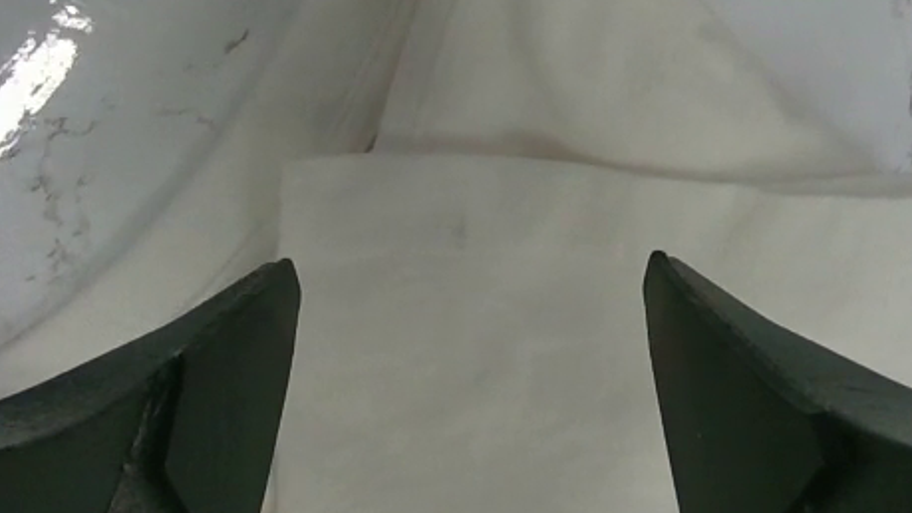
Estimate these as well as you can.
distance, fingertips to the white cloth at (471, 504) - 8.7 cm.
